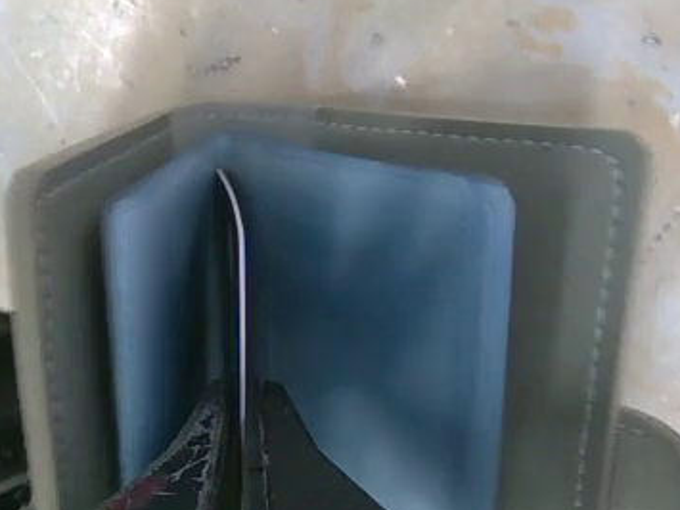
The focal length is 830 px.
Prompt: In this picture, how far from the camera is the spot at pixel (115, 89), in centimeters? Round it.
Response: 17 cm.

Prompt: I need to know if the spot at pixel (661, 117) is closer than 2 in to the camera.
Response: No.

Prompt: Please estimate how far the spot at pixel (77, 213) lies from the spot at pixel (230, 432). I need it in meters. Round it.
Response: 0.04 m.

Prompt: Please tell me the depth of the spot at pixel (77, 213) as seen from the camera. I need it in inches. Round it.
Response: 4 in.

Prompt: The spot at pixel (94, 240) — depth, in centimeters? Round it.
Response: 11 cm.

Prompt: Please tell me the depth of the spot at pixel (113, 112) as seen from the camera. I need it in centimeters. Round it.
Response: 17 cm.

